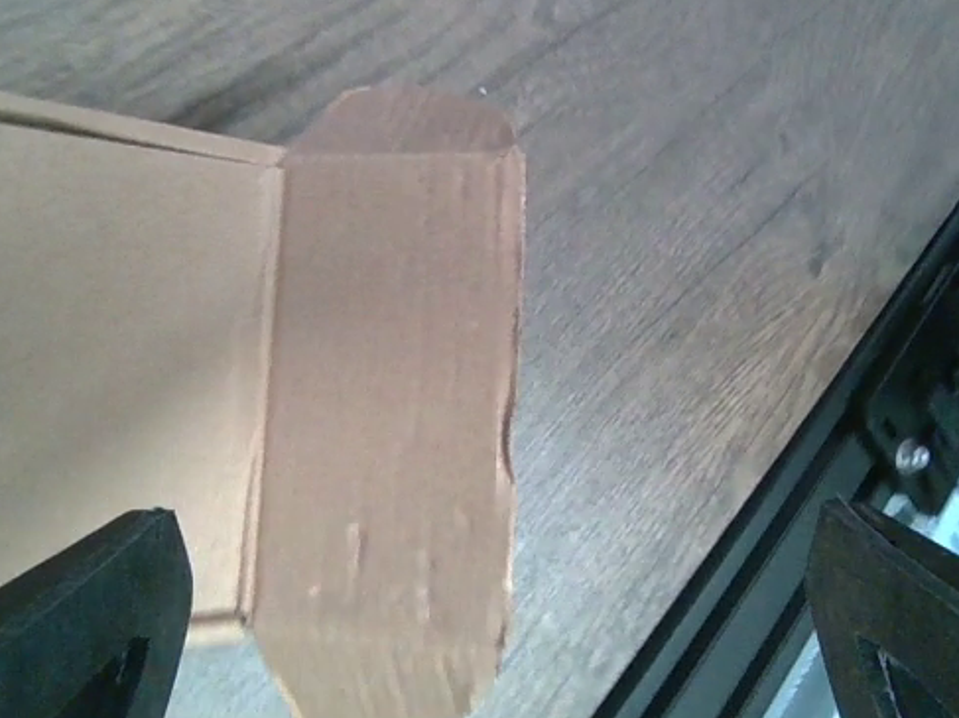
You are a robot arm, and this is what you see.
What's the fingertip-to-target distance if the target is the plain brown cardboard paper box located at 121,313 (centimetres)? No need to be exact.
Roughly 11 cm.
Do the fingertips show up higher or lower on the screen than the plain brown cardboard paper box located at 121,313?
Lower.
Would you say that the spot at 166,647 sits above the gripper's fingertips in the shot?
No.
